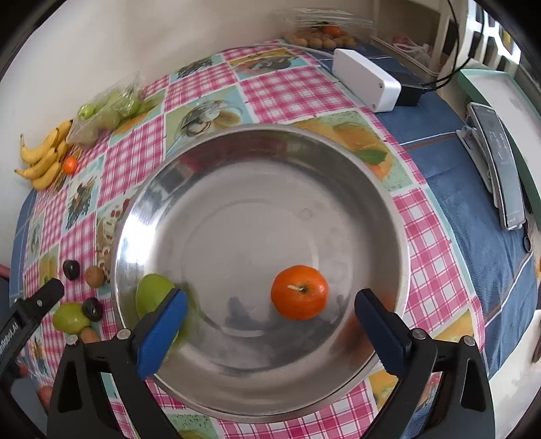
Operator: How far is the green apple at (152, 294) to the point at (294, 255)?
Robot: 4.4 inches
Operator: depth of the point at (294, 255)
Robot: 6.3 inches
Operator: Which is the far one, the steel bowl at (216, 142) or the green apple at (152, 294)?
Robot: the steel bowl
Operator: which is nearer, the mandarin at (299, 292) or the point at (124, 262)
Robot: the mandarin at (299, 292)
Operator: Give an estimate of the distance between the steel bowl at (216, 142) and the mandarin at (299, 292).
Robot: 5.8 inches
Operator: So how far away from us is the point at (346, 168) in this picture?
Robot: 5.8 inches
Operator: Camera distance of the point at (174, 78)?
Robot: 12.0 inches
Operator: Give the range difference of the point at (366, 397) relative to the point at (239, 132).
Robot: -2.4 inches
